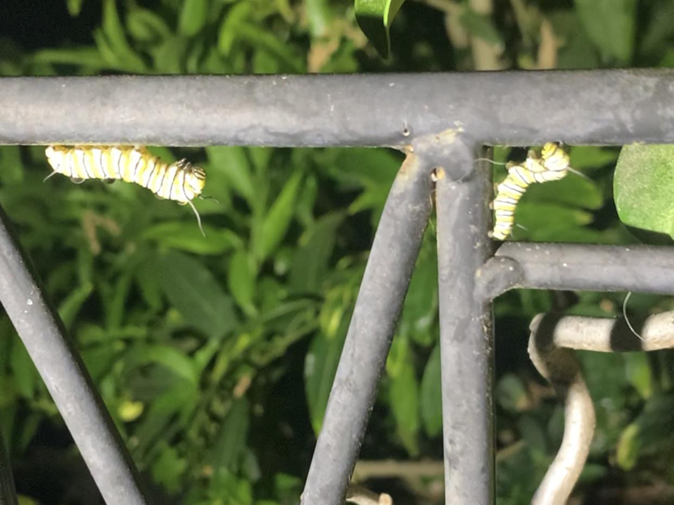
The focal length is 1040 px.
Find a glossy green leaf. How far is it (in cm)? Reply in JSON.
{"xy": [432, 394], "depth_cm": 43.2}
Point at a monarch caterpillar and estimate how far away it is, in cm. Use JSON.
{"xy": [131, 169], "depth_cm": 24.4}
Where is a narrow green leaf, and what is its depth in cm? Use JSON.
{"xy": [405, 399], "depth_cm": 44.0}
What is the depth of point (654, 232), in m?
0.26
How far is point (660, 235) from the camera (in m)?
0.26
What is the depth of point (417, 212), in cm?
23.0
